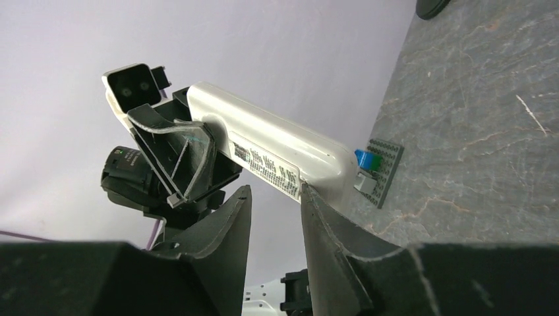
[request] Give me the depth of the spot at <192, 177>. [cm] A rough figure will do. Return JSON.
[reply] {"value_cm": 24}
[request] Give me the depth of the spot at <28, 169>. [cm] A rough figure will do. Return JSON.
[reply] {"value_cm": 70}
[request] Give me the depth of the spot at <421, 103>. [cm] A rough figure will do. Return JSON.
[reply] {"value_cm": 52}
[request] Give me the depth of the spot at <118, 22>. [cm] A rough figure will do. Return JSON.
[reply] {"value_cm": 65}
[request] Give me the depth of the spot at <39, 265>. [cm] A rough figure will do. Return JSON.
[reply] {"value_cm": 3}
